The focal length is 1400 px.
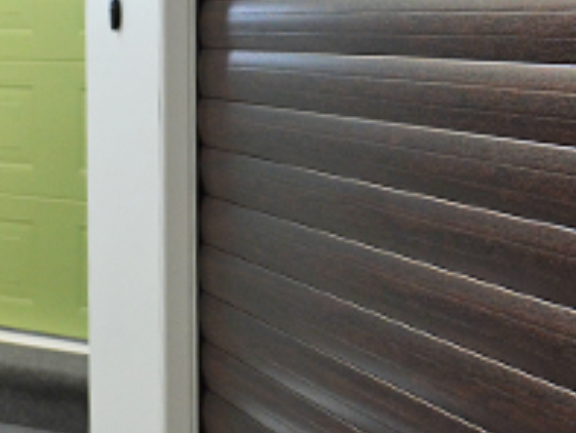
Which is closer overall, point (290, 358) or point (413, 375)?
point (413, 375)

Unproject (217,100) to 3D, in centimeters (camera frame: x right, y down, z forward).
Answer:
(-12, -20, 240)

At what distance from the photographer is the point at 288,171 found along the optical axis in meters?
2.11

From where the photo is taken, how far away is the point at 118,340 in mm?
2690

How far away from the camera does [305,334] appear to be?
81.6 inches

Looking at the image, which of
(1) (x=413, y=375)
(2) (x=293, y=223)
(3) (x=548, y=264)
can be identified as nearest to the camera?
(3) (x=548, y=264)

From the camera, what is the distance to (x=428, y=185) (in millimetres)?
1696

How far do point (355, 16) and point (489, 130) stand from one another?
1.30 feet

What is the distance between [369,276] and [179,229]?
70 cm

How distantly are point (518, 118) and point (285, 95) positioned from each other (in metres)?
0.68

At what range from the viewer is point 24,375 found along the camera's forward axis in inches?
205

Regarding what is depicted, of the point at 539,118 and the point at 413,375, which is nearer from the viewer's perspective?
the point at 539,118

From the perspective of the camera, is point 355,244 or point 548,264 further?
point 355,244

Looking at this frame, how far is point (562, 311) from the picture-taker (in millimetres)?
1437

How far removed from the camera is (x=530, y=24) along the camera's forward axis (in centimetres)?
147

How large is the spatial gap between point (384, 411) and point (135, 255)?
2.89 ft

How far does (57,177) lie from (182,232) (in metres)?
2.96

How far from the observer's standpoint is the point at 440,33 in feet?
5.45

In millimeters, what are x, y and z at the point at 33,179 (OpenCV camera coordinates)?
(-987, -143, 5418)

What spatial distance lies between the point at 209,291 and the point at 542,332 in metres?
1.08

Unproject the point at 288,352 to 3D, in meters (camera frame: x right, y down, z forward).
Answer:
(0.00, 0.21, 2.13)

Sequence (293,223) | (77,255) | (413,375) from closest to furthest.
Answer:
(413,375)
(293,223)
(77,255)

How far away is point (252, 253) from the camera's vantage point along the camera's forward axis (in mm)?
2263
